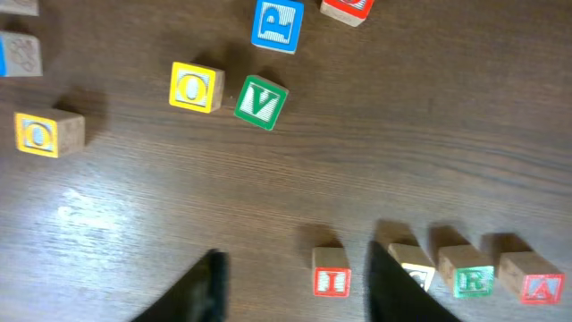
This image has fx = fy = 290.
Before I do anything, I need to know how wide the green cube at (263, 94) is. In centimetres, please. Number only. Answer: 3
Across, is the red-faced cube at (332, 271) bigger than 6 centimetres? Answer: no
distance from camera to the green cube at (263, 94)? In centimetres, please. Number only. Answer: 20
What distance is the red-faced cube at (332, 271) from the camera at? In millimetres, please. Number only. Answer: 240
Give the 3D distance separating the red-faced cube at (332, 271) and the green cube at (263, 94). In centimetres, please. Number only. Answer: 15
